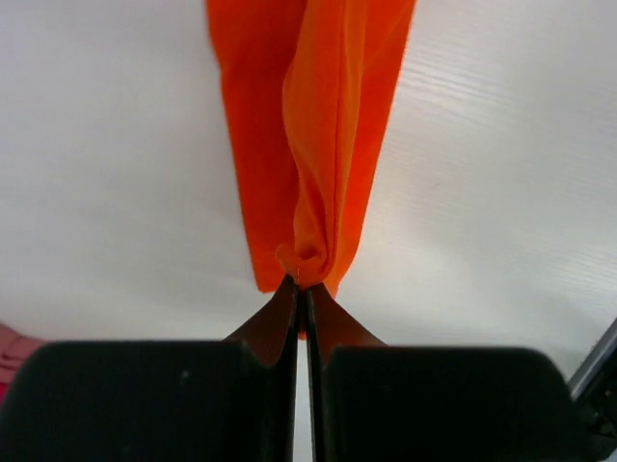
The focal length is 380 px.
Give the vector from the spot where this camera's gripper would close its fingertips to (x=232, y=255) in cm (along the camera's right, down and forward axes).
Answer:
(-6.6, 0.2, 19.2)

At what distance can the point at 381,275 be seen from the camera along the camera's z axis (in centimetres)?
34.6

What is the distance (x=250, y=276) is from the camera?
1.147 feet

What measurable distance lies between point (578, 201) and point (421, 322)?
0.562 ft

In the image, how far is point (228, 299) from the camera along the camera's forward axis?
14.16 inches

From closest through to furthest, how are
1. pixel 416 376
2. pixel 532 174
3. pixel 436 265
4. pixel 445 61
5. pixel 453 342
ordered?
pixel 416 376
pixel 445 61
pixel 532 174
pixel 436 265
pixel 453 342

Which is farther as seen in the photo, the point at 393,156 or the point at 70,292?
the point at 70,292

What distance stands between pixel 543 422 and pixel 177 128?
1.014 ft

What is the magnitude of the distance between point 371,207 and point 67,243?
273 millimetres

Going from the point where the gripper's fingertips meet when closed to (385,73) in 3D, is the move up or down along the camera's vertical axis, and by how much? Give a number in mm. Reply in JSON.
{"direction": "up", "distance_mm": 132}

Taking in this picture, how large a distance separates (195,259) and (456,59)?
0.268m

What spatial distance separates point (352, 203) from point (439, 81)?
11.2cm

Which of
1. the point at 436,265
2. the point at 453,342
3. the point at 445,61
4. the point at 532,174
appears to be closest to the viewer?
the point at 445,61

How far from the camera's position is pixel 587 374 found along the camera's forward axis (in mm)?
390

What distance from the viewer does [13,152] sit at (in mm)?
307

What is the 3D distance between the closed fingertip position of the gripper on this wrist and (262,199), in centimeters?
17.2

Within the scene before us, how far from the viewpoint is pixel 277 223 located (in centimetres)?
31.8

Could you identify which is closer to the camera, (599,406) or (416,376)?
(416,376)

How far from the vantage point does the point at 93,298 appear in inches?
14.29

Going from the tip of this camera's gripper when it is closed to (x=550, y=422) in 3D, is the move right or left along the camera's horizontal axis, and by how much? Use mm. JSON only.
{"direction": "right", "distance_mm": 22}

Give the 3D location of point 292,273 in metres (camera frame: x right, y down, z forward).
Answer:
(-0.006, 0.015, 0.137)

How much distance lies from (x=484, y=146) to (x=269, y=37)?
0.601 feet

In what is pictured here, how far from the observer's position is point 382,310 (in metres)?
0.361

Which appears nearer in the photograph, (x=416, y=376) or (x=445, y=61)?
(x=416, y=376)

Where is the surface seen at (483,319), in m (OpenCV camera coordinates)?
(0.168, 0.083, 0.363)

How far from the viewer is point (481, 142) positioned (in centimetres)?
29.6

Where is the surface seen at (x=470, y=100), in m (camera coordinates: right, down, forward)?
(0.122, -0.100, 0.284)
